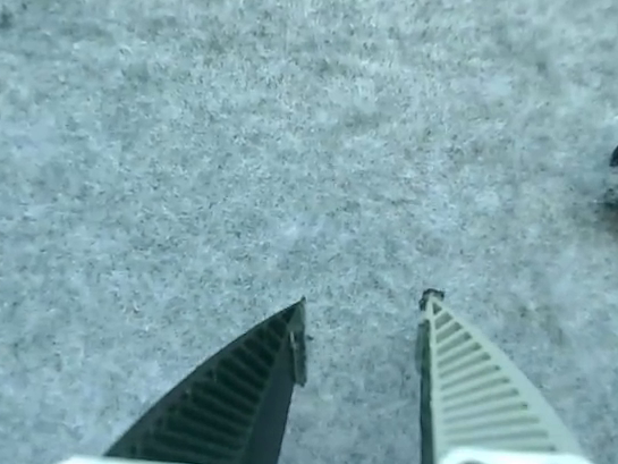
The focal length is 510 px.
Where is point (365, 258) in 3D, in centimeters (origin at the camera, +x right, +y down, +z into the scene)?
(1.6, 0.7, 14.5)

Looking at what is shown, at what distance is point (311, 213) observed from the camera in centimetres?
14.5

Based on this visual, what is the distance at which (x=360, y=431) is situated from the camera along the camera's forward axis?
0.15 meters

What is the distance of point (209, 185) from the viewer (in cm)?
14.8

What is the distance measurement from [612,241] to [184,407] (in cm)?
11.8

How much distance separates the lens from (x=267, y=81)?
0.14 metres

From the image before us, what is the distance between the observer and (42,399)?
158 millimetres

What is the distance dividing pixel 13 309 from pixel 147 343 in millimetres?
43

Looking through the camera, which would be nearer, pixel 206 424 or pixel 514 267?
pixel 206 424

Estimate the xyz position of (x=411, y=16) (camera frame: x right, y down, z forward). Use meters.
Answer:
(0.028, -0.058, 0.139)

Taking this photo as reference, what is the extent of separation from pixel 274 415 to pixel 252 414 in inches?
0.61

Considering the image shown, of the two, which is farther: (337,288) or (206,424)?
(337,288)

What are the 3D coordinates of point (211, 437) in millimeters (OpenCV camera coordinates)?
(-17, 35, 87)

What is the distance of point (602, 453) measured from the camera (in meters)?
0.14

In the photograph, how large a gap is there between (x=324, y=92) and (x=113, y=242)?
75mm

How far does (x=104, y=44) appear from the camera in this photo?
5.85 inches

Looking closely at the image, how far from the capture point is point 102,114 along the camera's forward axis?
150 mm

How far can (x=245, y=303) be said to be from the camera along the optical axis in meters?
0.15

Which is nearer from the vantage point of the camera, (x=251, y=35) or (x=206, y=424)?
(x=206, y=424)

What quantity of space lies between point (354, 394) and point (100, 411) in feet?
0.25
